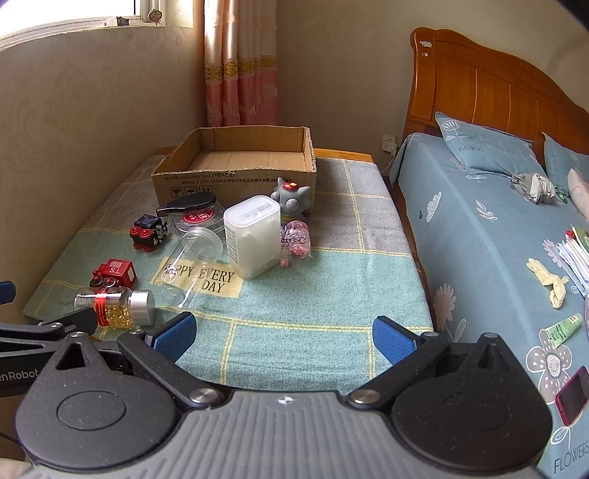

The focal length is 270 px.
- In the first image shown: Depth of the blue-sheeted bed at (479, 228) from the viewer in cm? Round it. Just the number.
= 63
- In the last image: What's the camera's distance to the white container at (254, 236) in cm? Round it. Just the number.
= 30
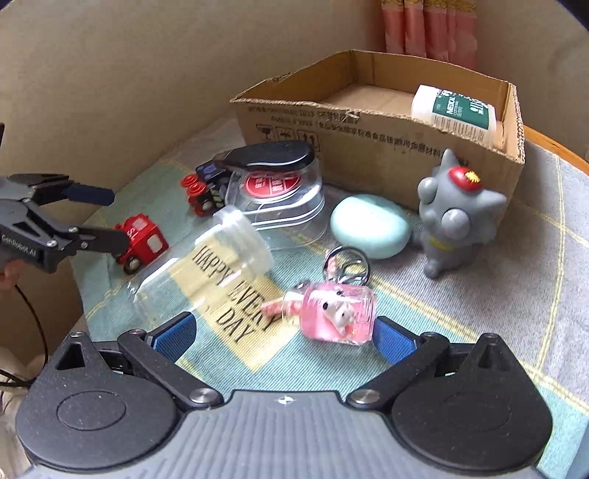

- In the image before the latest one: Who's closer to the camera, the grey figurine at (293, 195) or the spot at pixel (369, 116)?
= grey figurine at (293, 195)
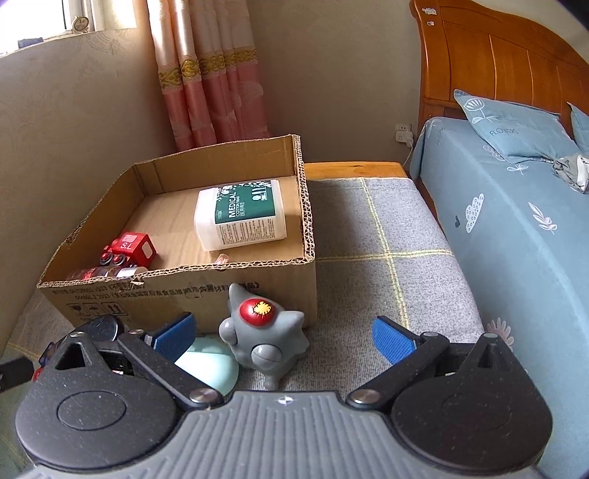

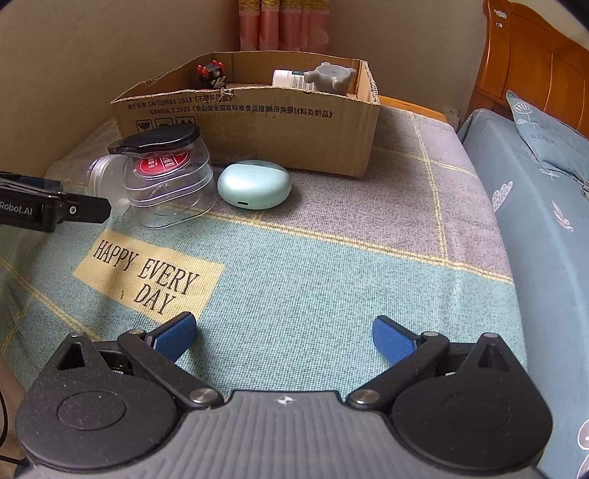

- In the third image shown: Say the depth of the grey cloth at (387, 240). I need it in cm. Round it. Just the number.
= 29
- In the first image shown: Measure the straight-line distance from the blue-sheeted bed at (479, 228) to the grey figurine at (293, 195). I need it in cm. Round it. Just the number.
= 60
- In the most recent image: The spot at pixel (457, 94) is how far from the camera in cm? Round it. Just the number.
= 101
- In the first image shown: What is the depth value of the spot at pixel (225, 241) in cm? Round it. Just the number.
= 39
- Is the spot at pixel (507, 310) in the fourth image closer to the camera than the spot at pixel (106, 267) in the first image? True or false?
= True.
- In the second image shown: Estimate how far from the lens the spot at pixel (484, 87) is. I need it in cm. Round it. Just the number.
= 24
